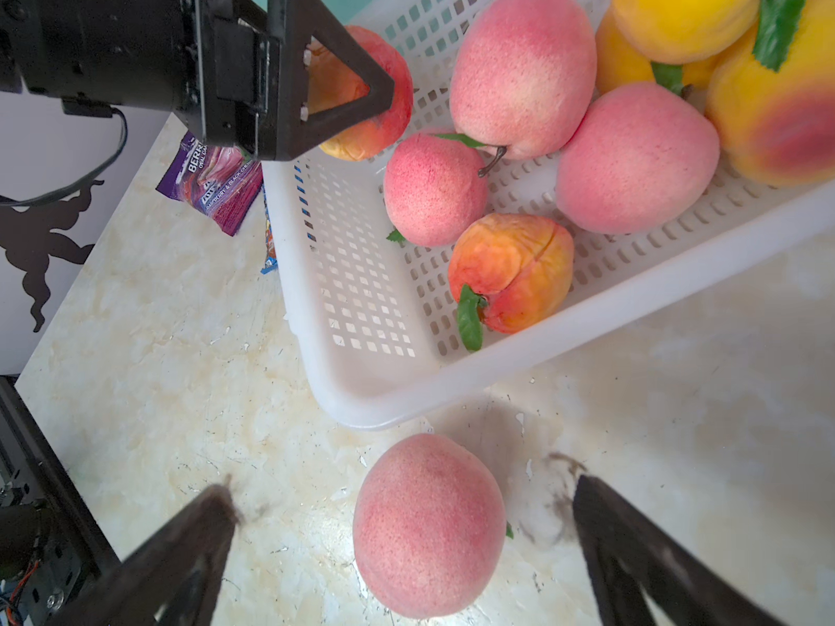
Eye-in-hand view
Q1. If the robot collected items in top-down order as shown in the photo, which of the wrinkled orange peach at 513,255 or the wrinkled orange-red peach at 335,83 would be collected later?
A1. the wrinkled orange peach

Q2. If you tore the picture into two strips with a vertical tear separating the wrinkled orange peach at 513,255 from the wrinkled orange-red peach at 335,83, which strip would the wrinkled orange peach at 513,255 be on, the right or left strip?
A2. right

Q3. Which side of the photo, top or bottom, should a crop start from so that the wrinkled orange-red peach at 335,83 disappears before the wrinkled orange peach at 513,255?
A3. top

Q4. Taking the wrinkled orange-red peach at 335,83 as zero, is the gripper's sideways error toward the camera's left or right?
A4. right

